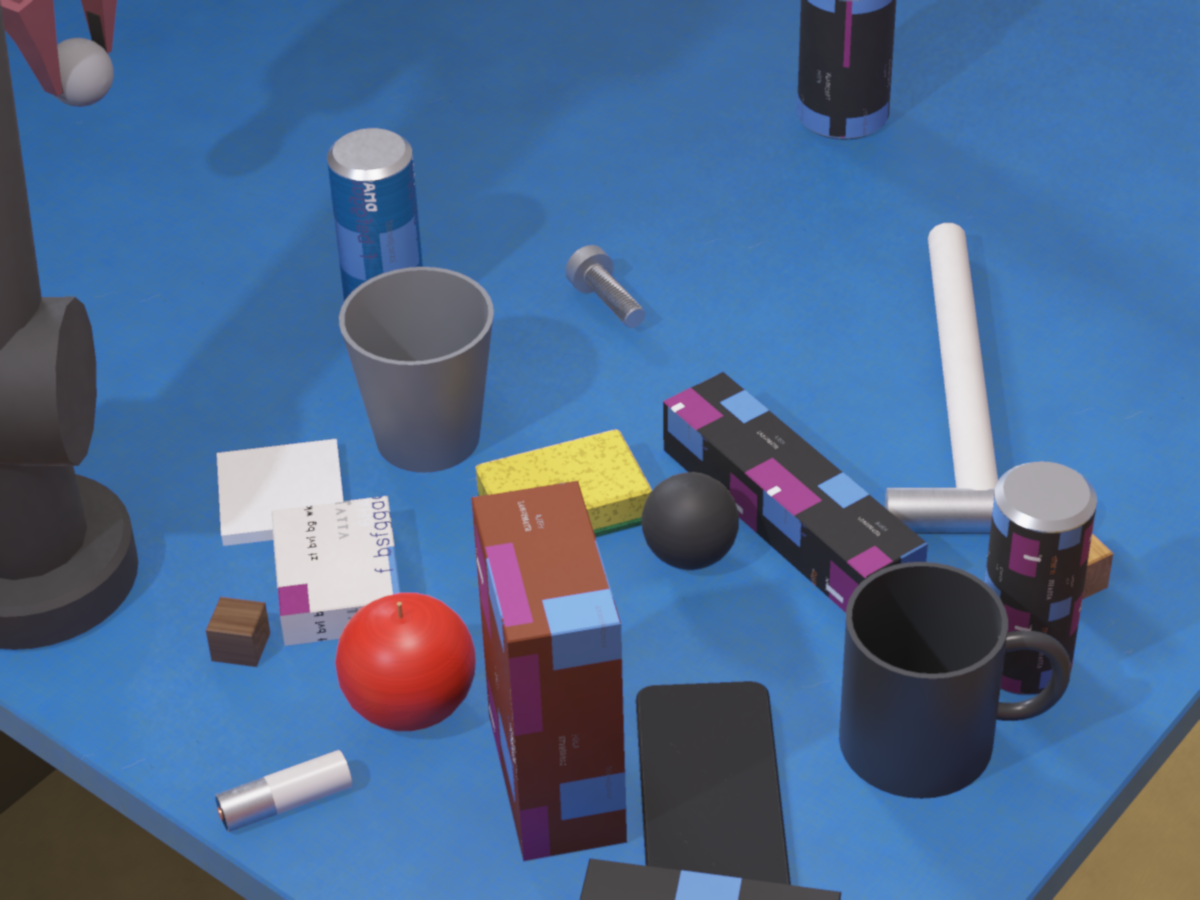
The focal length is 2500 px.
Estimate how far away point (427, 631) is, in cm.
133.5
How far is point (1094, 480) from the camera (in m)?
1.508
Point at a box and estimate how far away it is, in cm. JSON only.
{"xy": [552, 668], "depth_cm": 121.0}
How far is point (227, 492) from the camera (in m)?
1.506
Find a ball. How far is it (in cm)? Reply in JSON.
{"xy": [690, 521], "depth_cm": 142.1}
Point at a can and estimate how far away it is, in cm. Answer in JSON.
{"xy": [373, 205], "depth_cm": 154.6}
